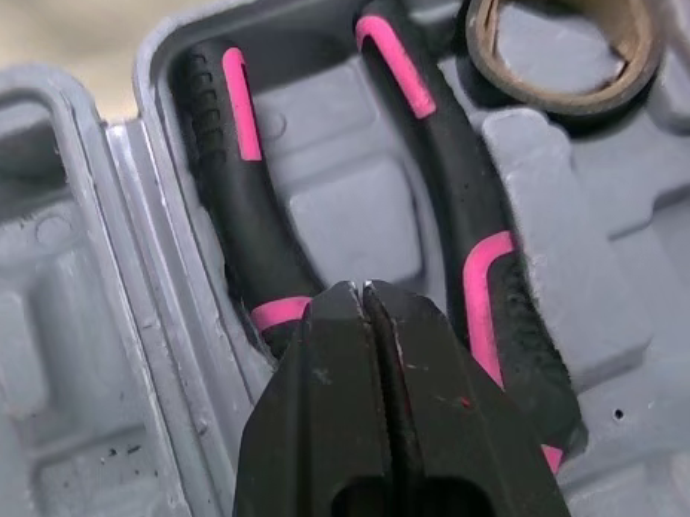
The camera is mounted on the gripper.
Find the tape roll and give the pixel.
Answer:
column 558, row 28
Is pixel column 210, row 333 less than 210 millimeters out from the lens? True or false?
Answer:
True.
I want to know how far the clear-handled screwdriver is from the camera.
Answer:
Not in frame.
